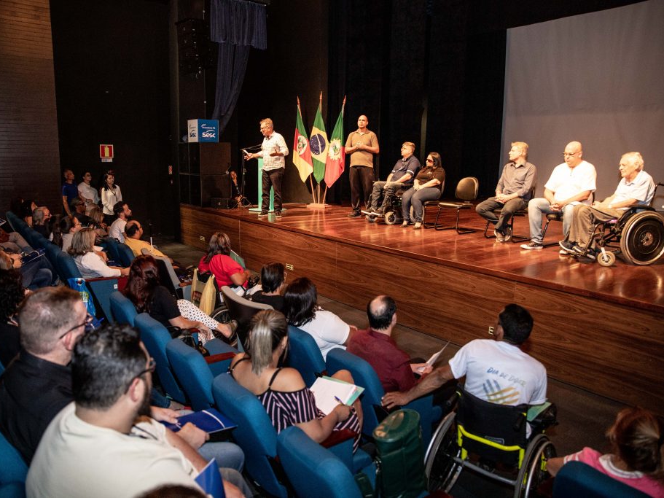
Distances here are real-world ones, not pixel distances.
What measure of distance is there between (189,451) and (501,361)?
1.34 m

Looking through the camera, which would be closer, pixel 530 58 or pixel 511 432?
pixel 511 432

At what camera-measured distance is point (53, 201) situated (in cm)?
806

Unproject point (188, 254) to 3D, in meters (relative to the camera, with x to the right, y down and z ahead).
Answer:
(-2.40, 0.10, 8.16)

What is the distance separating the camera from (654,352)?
318 cm

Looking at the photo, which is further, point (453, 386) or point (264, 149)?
point (264, 149)

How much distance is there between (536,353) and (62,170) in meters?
8.38

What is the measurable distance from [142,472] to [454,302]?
3.57m

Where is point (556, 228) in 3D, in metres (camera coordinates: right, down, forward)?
(3.04, -0.28, 6.75)

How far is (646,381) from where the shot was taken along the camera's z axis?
3.24 metres

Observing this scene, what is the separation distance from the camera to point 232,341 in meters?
3.69

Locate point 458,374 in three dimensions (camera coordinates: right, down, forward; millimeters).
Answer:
(580, 574, 2272)

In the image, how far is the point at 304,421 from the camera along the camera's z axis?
193 cm

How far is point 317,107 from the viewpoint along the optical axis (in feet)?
30.2

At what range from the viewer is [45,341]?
1.75 m

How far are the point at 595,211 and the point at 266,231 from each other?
13.1ft

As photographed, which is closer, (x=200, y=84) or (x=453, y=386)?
(x=453, y=386)

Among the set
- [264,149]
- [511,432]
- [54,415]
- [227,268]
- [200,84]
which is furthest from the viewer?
[200,84]

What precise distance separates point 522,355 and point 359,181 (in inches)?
230

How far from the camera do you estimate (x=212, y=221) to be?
8177 mm

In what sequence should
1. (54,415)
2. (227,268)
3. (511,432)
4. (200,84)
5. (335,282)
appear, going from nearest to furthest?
(54,415) → (511,432) → (227,268) → (335,282) → (200,84)

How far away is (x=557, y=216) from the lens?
16.6ft

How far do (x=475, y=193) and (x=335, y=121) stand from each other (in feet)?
13.0
